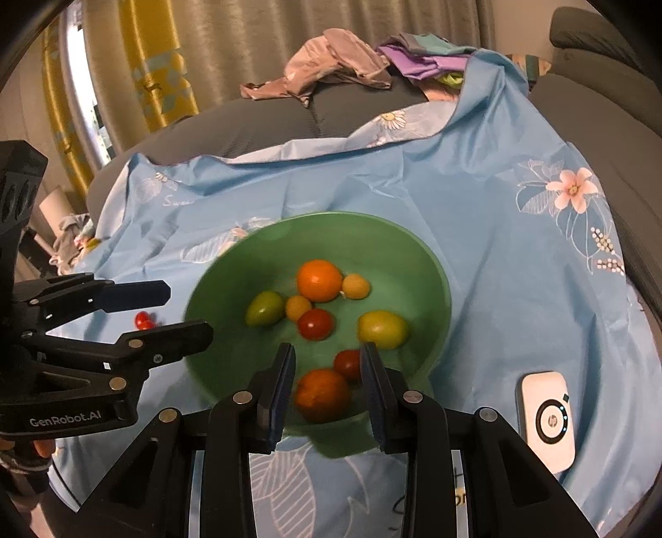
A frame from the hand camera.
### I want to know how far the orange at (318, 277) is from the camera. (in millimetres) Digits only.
251

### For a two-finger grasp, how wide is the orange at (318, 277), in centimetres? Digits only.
4.6

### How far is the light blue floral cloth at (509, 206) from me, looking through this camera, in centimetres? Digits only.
35.2

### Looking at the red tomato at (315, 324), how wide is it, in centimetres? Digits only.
3.2

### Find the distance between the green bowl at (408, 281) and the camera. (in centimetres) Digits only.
22.3

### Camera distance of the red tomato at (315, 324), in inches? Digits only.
8.9

